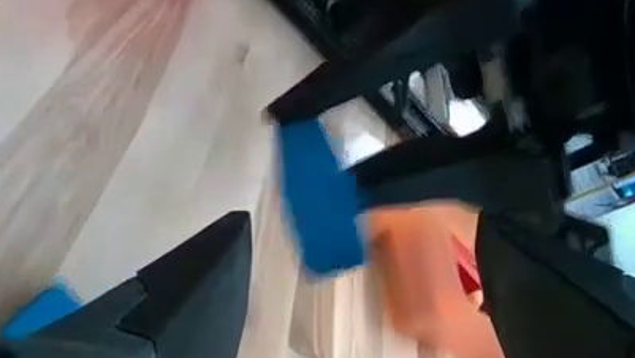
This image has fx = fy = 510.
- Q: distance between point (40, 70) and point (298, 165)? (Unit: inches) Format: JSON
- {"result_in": 6.5}
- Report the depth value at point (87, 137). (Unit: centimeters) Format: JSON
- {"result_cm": 24.6}
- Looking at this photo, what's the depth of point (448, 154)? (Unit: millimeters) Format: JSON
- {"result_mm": 171}
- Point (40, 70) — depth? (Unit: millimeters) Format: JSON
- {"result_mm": 239}
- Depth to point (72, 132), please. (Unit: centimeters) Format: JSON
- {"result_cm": 24.0}
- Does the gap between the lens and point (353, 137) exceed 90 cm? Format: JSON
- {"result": false}
